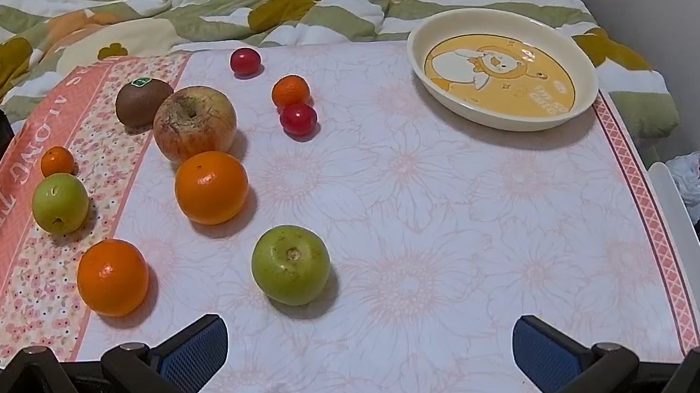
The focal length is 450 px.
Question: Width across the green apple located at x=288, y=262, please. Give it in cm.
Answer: roughly 5.1 centimeters

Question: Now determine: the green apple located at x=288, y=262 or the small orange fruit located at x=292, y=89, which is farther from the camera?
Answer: the small orange fruit

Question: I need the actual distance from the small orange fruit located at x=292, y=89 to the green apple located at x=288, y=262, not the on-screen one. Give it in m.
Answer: roughly 0.192 meters

